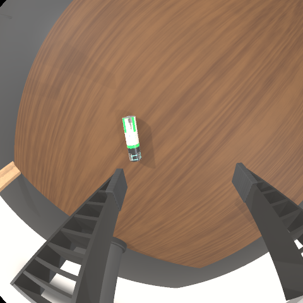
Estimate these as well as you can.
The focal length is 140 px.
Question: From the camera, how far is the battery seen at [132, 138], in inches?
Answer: The camera is 7.4 inches from the battery seen at [132, 138].

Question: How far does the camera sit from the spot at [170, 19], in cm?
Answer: Its depth is about 12.7 centimetres.

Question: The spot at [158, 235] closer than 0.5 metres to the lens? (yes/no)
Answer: Yes

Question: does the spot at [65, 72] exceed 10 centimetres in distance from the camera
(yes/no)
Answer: Yes

